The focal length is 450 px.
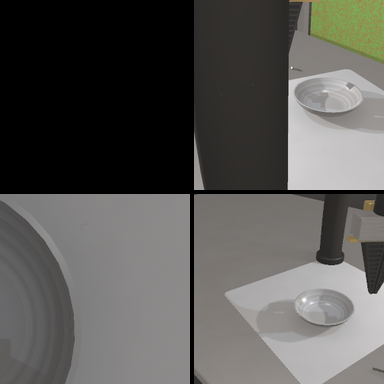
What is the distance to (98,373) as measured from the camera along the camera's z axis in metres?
0.225

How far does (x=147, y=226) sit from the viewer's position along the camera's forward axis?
22.1 cm

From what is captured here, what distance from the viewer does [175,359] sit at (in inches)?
8.68

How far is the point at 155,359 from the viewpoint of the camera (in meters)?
0.222

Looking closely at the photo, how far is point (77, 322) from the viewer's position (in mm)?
193

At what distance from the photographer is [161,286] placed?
8.69 inches
